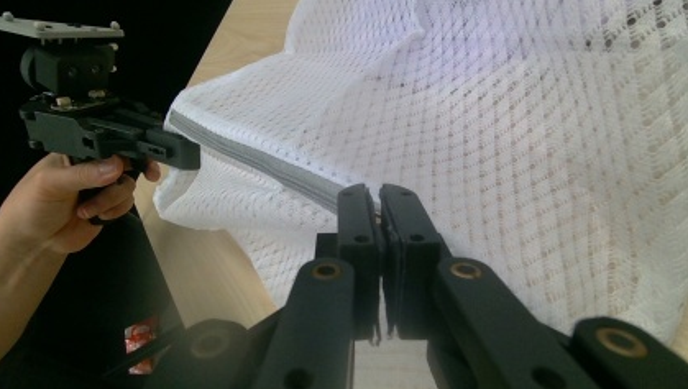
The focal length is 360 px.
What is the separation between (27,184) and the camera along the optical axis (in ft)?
0.815

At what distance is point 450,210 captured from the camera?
0.483 feet

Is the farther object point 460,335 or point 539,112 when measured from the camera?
point 539,112

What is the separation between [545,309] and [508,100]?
10.0 centimetres

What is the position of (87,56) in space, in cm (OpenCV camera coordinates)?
(-17.1, -9.2, 23.5)

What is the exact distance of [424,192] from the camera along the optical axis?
6.28 inches

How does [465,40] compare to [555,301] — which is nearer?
[555,301]

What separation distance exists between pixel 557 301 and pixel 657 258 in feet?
0.133

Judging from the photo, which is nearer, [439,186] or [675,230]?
[675,230]

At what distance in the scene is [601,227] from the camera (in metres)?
0.129

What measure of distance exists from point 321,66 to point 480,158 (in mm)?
134

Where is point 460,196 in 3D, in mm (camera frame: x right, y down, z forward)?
(50, 1, 152)

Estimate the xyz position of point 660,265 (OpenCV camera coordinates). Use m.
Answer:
(0.102, 0.023, 0.114)

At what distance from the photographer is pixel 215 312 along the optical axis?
27.3cm

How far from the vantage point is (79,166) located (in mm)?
237

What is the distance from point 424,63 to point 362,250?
0.158 meters

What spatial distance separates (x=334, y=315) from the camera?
59 mm

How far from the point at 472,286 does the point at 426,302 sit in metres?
0.016

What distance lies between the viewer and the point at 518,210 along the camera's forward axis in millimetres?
143

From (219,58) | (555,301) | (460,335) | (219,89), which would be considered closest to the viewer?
(460,335)

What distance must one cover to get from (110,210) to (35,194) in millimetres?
48

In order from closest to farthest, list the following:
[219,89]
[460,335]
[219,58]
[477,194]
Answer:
[460,335], [477,194], [219,89], [219,58]

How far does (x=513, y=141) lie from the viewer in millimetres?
158
